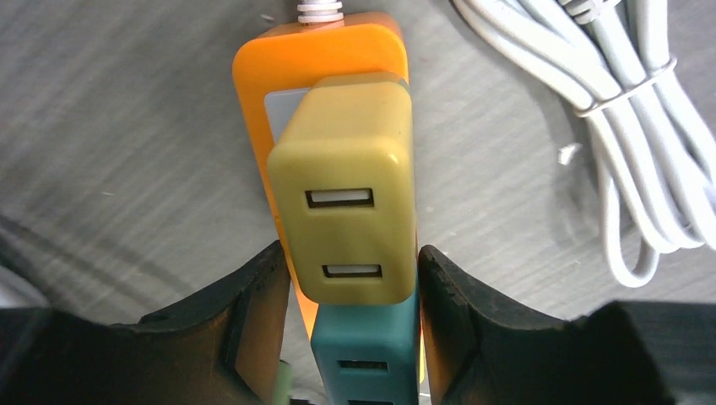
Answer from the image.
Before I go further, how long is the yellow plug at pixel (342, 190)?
It's 5.6 cm long.

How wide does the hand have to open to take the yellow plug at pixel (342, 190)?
About 2.7 cm across.

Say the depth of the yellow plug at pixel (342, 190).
6.9 cm from the camera.

